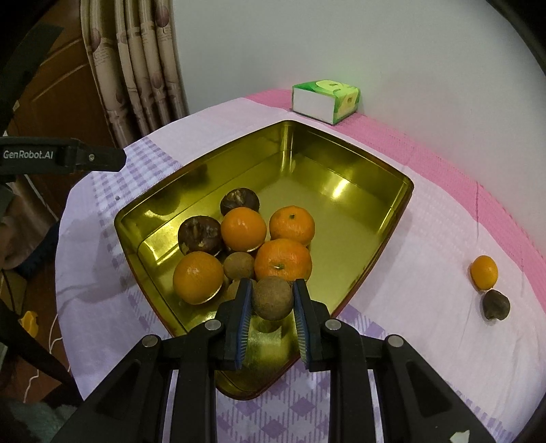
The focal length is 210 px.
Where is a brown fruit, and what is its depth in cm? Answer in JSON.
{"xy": [273, 298], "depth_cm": 10.4}
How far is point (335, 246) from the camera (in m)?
0.185
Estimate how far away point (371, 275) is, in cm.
16.7
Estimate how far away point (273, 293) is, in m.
0.105
